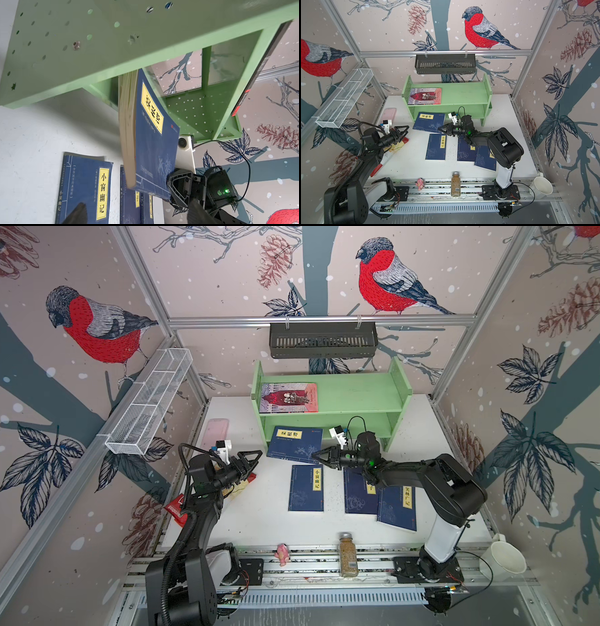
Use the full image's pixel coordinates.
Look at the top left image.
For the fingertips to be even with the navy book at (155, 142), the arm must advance 10.9 cm.
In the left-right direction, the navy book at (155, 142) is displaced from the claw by 2.6 cm to the right.
